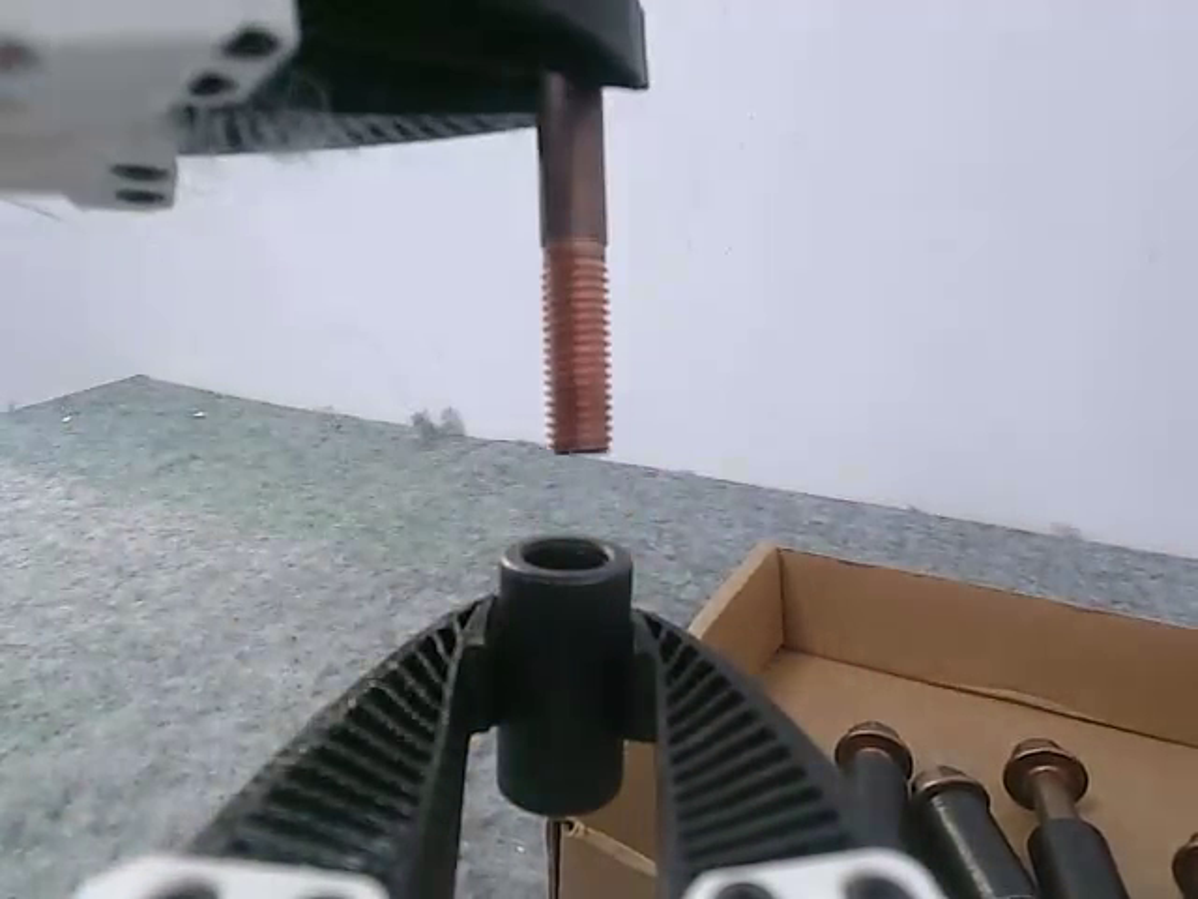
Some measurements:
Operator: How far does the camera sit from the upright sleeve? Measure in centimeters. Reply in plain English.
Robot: The depth of the upright sleeve is 11.2 cm.
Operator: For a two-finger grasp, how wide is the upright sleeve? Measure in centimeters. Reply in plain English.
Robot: The real width of the upright sleeve is roughly 1.8 cm.
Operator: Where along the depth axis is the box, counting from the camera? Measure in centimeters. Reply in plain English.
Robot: The image puts the box at a depth of 27.2 cm.
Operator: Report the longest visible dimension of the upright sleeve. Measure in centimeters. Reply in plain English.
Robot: The real-world length of the upright sleeve comes to approximately 3.8 cm.
